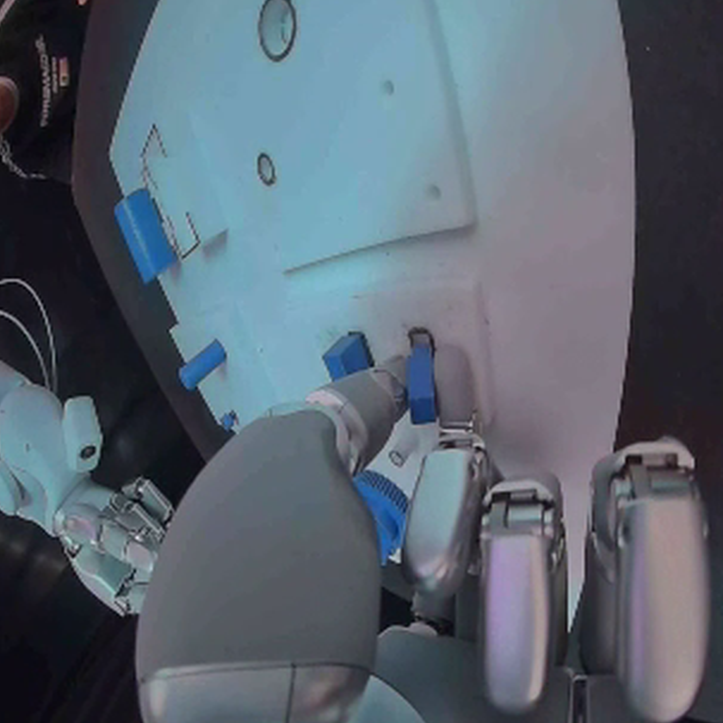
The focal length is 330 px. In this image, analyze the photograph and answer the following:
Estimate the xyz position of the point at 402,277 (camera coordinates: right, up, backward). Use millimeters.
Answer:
(17, 29, -137)

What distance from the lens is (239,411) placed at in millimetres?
296

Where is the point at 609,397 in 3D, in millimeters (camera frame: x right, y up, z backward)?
(93, -7, -100)

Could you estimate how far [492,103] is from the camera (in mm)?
87

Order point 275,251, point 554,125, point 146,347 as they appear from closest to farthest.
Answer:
point 554,125 → point 275,251 → point 146,347

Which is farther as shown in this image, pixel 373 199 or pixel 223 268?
pixel 223 268

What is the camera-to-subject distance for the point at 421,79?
92 millimetres

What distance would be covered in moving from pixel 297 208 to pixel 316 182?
0.017m

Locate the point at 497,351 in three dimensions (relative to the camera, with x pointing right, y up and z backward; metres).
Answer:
(0.054, 0.004, -0.125)

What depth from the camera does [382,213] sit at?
0.398ft

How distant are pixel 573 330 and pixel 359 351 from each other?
0.305 ft

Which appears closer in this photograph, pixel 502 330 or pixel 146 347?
pixel 502 330

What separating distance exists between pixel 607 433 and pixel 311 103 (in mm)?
157

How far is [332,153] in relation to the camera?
12.2 cm

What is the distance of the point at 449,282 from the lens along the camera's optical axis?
120mm

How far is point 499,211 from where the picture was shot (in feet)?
0.332

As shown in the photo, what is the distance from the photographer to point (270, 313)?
21.3 cm

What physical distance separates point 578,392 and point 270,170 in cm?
15.4

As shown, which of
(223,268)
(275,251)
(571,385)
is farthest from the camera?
(223,268)

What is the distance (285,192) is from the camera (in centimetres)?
14.7

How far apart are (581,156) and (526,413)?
8.6cm

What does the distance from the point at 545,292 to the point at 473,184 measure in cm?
3.8

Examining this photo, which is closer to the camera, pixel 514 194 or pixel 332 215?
pixel 514 194
